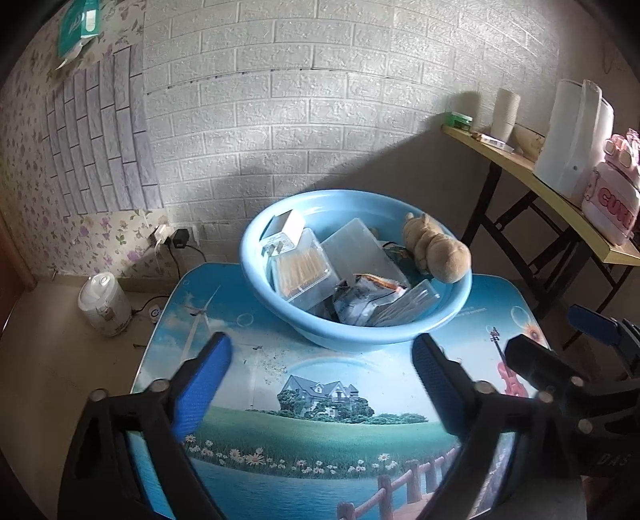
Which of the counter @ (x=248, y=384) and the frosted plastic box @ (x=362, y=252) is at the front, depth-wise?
counter
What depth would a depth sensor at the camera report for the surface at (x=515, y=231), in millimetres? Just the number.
523
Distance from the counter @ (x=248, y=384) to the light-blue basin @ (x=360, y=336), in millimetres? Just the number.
132
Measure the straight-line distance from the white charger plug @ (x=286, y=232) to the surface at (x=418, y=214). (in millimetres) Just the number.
183
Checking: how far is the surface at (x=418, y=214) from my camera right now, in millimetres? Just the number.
312
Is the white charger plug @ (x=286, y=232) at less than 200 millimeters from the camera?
No.
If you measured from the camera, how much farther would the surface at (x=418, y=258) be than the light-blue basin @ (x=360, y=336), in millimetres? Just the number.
69
